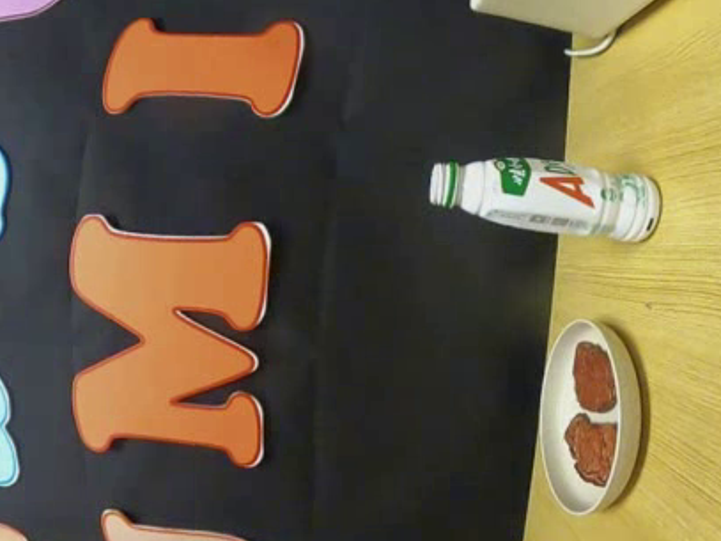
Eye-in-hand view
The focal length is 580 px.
Please report the distance between the lens and the surface at (110, 266). Measure in centimetres.
Answer: 75.4
Please report the distance between the lens and the surface at (201, 501). Measure in centimetres.
Answer: 77.3
Please report the distance between the lens and the surface at (456, 210). Measure in centimetres.
Answer: 74.0
Please report the distance between the lens and the surface at (498, 444). Measure in centimetres.
Answer: 75.2
Please report the distance between the lens and the surface at (241, 353). Measure in centimetres.
Answer: 75.4
Please report the distance between the lens and the surface at (356, 233). Measure in centimetres.
Answer: 74.7
Estimate how far the surface at (241, 353) lies from the surface at (498, 444) in the physical scene. Measure in centimetres.
Answer: 38.6
